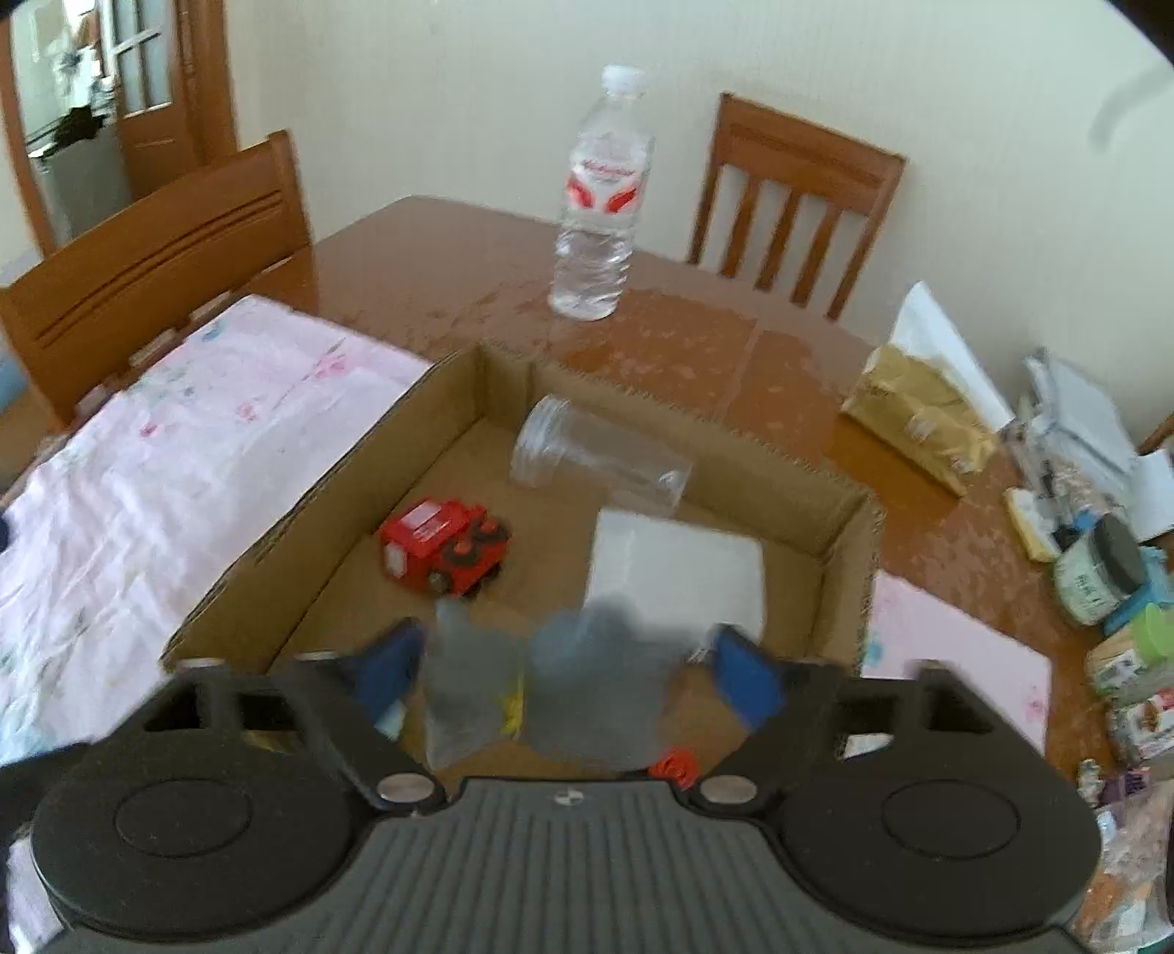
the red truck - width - 0.06 m
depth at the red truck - 0.25 m
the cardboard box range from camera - 0.25 m
